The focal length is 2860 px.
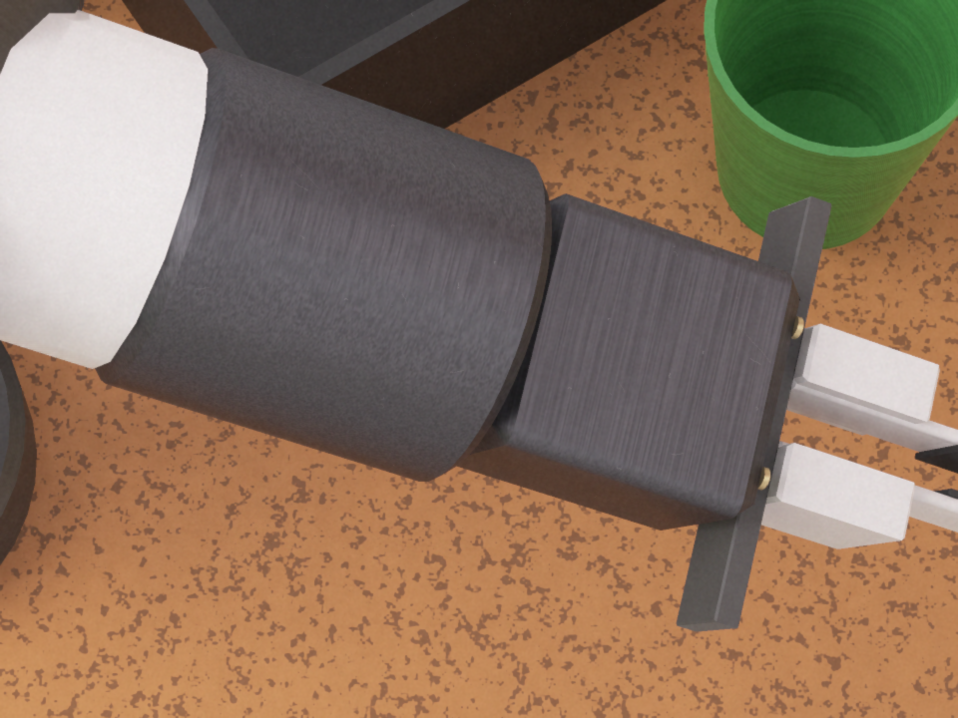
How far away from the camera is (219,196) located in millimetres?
552

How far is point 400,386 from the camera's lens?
57.1 centimetres

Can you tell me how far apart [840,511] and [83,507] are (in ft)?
1.038

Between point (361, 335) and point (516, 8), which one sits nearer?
point (361, 335)

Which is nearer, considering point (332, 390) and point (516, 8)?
point (332, 390)

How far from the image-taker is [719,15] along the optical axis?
84.1cm

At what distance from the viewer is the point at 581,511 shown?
0.867 m

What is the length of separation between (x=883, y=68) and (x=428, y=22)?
0.150 metres

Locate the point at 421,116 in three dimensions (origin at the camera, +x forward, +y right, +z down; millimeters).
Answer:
(896, -18, -76)

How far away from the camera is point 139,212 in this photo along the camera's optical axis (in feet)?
1.805

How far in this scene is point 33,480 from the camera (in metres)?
0.859

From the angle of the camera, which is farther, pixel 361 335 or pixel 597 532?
pixel 597 532

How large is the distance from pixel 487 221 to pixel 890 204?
33.9 centimetres

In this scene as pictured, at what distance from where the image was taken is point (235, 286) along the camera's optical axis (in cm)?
55.6

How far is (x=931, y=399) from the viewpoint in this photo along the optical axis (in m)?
0.629

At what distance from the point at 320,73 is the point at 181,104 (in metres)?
0.281

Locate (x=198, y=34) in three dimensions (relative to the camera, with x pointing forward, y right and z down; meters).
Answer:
(0.853, -0.084, -0.097)

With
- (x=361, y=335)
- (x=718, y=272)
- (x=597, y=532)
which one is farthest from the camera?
(x=597, y=532)

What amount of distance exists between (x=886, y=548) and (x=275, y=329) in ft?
1.147

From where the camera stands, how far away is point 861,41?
89.0 cm

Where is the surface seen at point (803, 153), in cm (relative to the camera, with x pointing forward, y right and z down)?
(81.6, 9.3, -5.9)

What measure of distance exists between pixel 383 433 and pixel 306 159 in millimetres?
59

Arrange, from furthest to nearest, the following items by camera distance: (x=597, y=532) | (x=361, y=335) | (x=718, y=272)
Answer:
1. (x=597, y=532)
2. (x=718, y=272)
3. (x=361, y=335)
